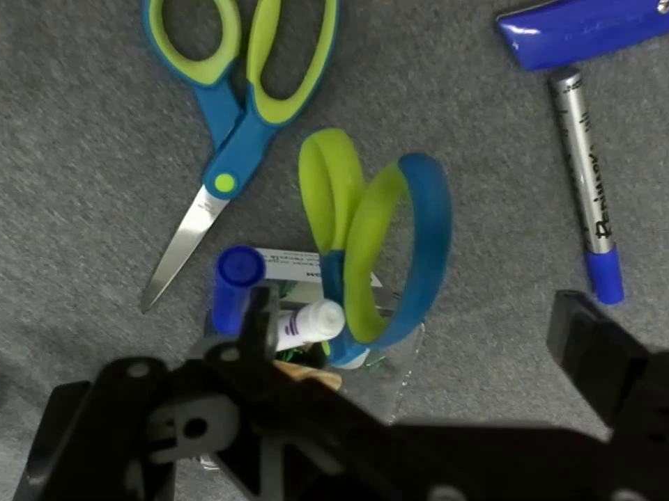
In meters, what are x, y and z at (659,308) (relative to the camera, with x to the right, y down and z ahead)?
(0.246, 0.044, 0.393)

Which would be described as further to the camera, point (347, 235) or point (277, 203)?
point (277, 203)

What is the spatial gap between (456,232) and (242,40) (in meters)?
0.166

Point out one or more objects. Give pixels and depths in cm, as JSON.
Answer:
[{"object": "boxed scissors", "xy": [432, 243], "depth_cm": 13.4}, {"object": "container", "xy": [392, 383], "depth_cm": 36.0}, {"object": "silver marker", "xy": [582, 153], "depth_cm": 29.3}, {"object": "white tube", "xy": [309, 325], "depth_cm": 19.6}]

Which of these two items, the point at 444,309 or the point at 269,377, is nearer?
the point at 269,377

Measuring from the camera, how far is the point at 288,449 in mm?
93

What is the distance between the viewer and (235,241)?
28.6cm

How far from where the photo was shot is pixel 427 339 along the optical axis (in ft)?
1.164

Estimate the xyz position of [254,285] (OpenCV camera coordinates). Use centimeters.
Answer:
(-2.4, 1.1, 15.3)

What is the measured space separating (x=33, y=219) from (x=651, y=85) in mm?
346

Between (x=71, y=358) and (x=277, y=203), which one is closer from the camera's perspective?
(x=277, y=203)

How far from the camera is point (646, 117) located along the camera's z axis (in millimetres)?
307

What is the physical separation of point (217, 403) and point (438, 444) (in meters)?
0.048

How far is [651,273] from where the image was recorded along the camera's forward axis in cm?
37.2

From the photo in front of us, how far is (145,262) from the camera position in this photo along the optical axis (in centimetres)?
28.2

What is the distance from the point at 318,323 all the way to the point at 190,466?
0.234m

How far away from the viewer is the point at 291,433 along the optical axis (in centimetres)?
8.6

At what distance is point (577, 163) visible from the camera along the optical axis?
299 mm
